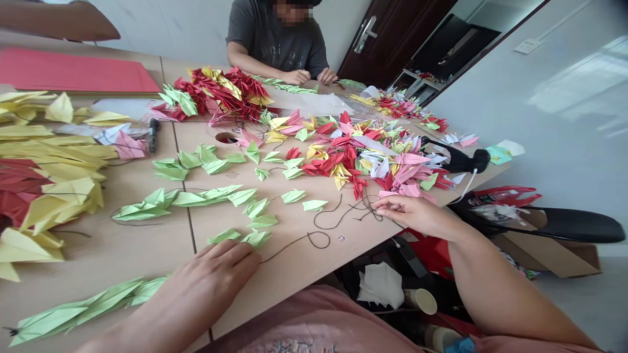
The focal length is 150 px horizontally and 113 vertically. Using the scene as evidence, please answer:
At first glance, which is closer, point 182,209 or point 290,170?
point 182,209

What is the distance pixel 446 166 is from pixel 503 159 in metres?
0.484

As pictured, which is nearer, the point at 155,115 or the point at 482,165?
the point at 155,115

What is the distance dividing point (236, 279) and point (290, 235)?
0.116m

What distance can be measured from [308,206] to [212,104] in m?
0.437

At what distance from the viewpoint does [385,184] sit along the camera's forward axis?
0.413 metres

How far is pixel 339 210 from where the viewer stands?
0.332 metres

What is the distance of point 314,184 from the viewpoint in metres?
0.359

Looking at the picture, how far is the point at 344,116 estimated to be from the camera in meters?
0.523

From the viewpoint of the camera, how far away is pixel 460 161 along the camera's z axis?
62.4 cm

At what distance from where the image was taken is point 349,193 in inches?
14.59

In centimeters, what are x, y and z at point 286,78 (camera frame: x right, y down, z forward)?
(-9.3, -54.9, 64.6)

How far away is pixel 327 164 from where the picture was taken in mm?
366

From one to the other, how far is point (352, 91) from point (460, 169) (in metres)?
0.756

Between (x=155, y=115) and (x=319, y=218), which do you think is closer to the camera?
(x=319, y=218)

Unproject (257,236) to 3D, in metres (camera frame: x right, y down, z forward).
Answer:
(-0.078, 0.118, 0.233)

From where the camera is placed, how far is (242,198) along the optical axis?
0.264 m

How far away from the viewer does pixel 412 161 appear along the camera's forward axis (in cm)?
42.1

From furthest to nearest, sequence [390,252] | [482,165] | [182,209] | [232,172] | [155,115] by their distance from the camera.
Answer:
[390,252], [482,165], [155,115], [232,172], [182,209]

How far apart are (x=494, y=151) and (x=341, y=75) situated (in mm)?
1683

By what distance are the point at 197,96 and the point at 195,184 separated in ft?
1.067

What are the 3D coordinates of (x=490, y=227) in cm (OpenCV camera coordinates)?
(112.4, 41.5, 95.6)

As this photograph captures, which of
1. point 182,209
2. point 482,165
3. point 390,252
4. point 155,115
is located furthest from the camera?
point 390,252
